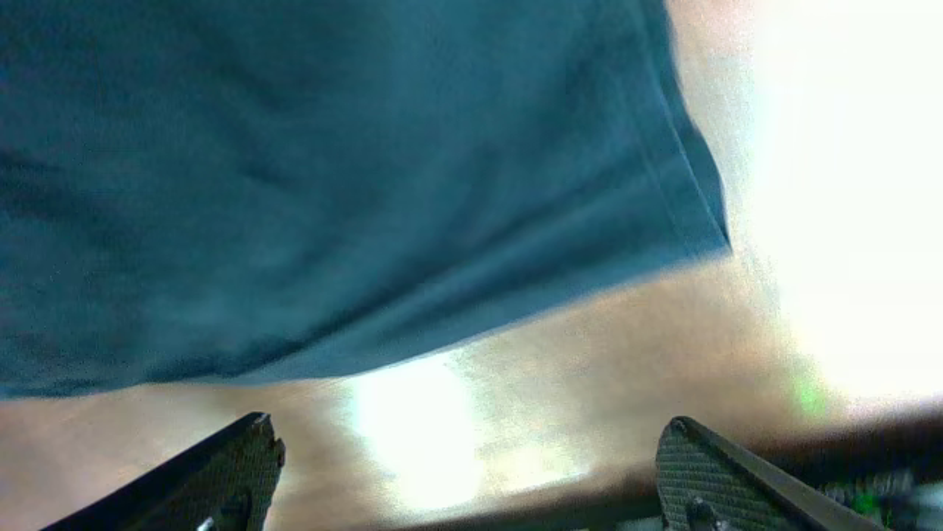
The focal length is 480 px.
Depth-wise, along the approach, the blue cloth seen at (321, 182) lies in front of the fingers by 14.5 centimetres.
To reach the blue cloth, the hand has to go left.
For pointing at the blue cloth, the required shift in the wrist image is up.
